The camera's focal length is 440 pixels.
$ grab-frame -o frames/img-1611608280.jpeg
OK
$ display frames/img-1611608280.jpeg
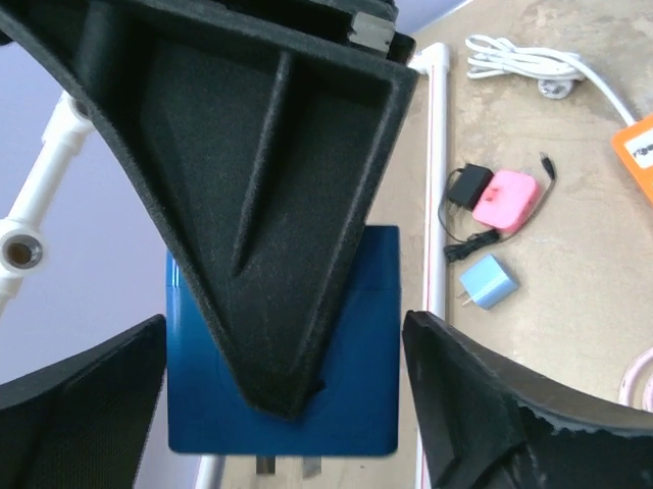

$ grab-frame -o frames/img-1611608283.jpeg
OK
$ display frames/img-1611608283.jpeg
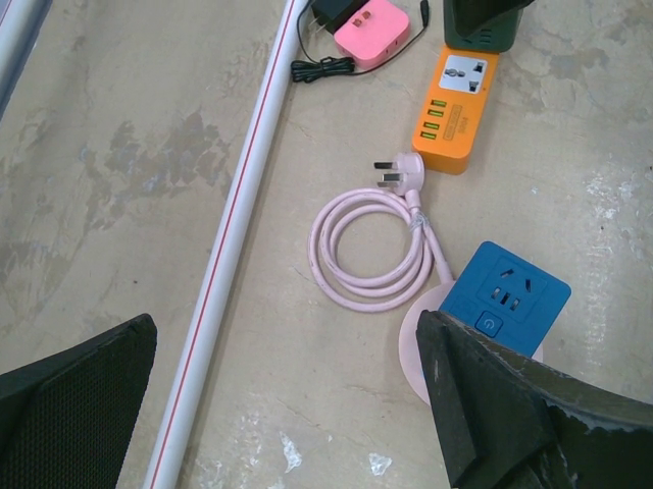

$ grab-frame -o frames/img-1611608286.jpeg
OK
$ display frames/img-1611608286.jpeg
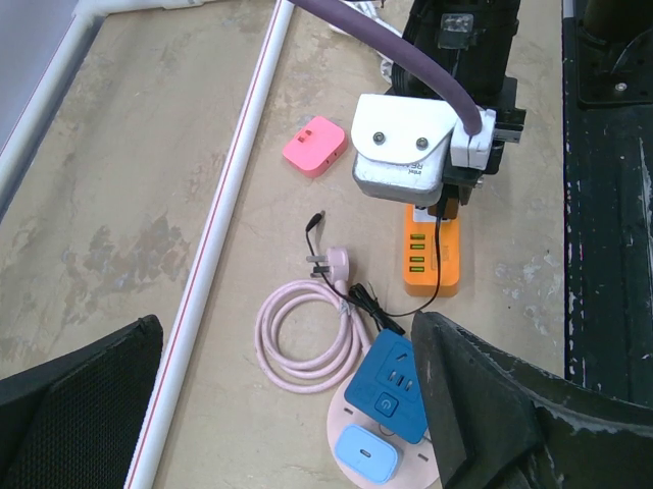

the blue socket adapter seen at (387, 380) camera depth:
30.1 cm
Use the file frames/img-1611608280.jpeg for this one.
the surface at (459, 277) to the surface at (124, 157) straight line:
43.0 cm
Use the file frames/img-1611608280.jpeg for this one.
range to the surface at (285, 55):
8.0 cm
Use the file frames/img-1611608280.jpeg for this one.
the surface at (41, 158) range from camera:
39.6 cm
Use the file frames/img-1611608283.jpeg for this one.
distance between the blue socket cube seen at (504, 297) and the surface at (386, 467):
16.4 cm
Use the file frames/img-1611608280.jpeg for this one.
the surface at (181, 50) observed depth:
9.1 cm
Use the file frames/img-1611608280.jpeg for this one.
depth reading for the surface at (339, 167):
9.0 cm
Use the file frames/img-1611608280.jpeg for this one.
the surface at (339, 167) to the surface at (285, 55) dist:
2.4 cm
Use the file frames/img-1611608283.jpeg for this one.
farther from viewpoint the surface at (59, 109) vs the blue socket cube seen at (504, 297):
the surface at (59, 109)
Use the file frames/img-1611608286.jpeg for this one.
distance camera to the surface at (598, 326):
36.1 cm
